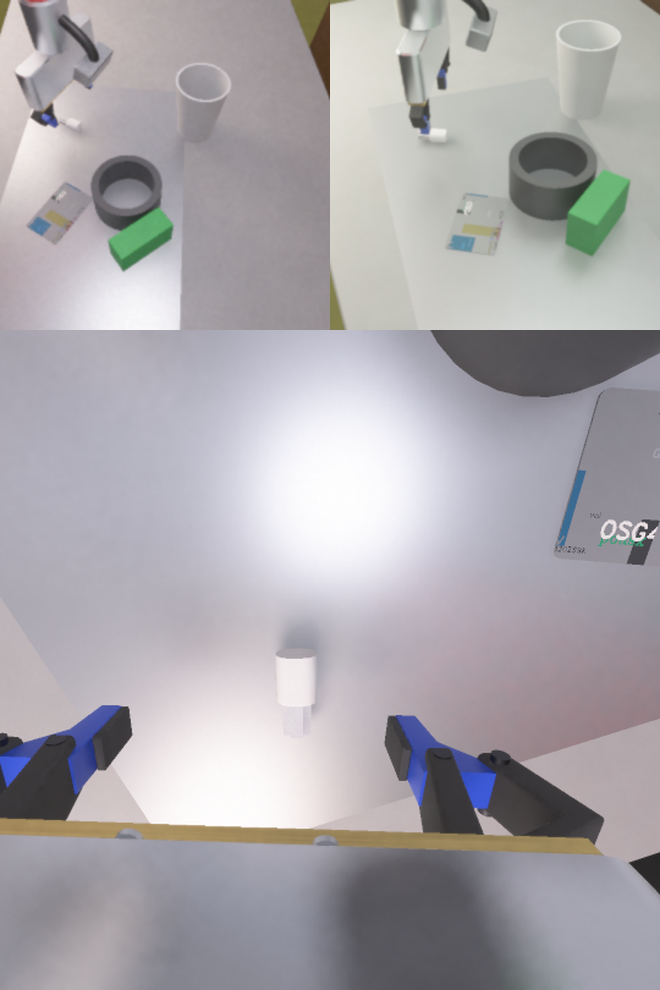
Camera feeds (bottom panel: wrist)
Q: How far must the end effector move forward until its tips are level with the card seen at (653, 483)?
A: Roughly 1.4 in.
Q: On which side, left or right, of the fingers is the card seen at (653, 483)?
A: Right.
